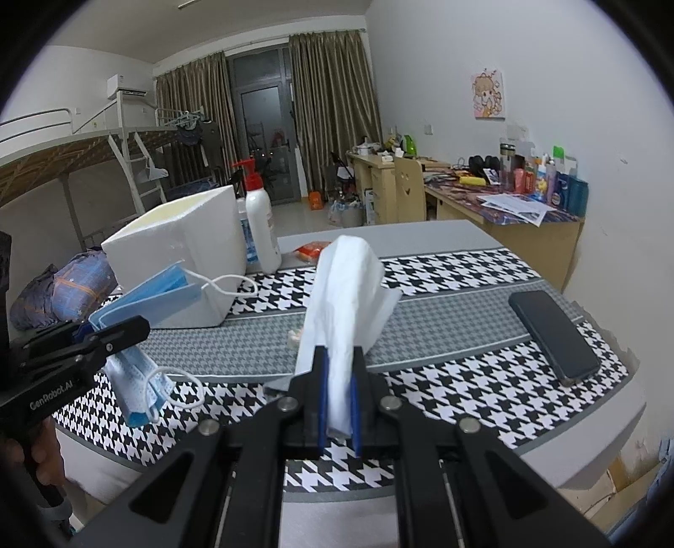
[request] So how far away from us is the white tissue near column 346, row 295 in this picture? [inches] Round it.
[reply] I'd estimate 5 in.
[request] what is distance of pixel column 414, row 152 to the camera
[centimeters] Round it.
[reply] Maybe 222 cm.
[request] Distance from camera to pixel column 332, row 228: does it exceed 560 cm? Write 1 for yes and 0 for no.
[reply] 0
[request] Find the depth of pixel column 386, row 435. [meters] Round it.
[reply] 0.07 m.
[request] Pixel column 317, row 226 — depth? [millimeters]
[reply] Somewhere near 2763 mm.
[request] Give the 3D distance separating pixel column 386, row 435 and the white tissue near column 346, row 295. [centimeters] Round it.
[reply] Approximately 7 cm.
